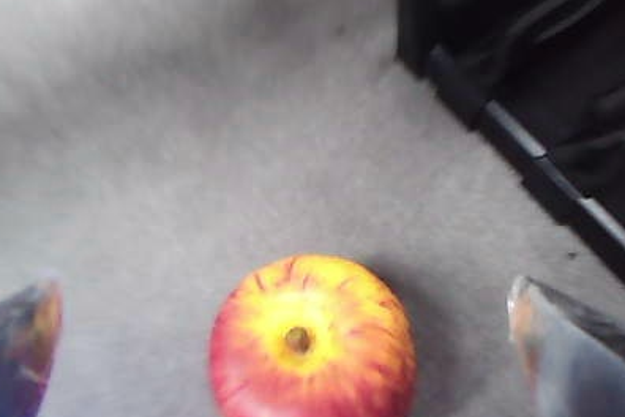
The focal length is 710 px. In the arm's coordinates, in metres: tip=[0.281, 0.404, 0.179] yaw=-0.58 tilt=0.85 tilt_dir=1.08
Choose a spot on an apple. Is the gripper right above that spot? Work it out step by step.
Apple: at (310, 357)
Where the gripper would land: (316, 384)
Offset right in the picture ~ -0.002 m
Offset up in the picture ~ 0.008 m
Picture right, in the arm's axes = (cos(yaw), sin(yaw)) = (cos(-0.58), sin(-0.58)) = (0.836, -0.548)
Picture up, in the arm's axes = (-sin(yaw), cos(yaw)) = (0.548, 0.836)
Move = offset right * picture right + offset up * picture up = -0.002 * (0.836, -0.548) + 0.008 * (0.548, 0.836) = (0.003, 0.008) m
Target = tip + move = (0.281, 0.404) + (0.003, 0.008) = (0.284, 0.412) m
Distance to move = sqrt(0.003**2 + 0.008**2) = 0.009 m
Lined up (within 0.02 m)? 0.009 < 0.02, so yes
